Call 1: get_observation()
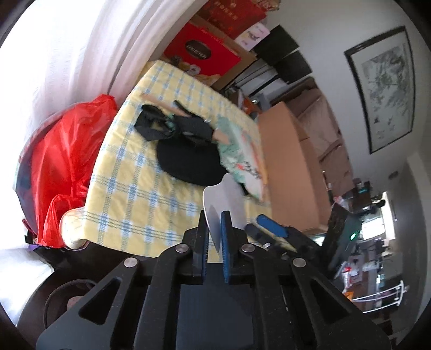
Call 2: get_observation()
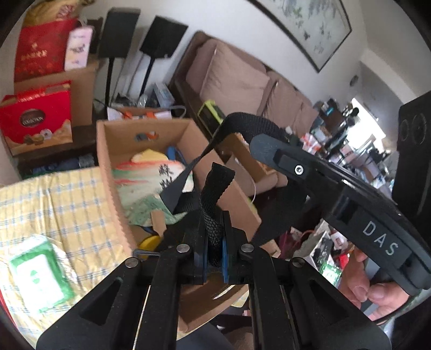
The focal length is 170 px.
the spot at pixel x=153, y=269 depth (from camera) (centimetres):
6.7
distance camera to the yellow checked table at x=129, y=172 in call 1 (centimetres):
19.7
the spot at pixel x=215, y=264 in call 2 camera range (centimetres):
9.2
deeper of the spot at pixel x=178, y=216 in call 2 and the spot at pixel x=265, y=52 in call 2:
spot at pixel x=265, y=52 in call 2
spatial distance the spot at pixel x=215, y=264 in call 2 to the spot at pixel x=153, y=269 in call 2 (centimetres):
4.0
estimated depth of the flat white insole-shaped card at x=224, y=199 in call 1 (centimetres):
14.2
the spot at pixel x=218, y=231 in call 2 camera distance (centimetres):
9.4
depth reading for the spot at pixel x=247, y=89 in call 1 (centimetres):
116.1
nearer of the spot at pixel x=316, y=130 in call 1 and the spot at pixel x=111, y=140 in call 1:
spot at pixel x=111, y=140 in call 1
